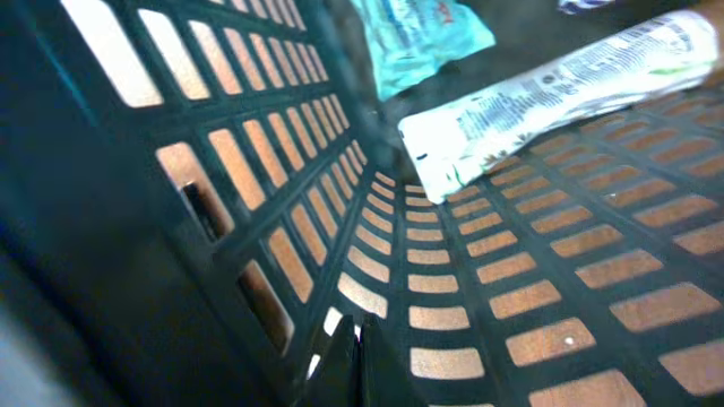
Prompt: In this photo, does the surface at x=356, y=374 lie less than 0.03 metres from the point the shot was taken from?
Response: no

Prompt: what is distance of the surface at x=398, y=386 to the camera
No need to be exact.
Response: Somewhere near 0.06 metres.

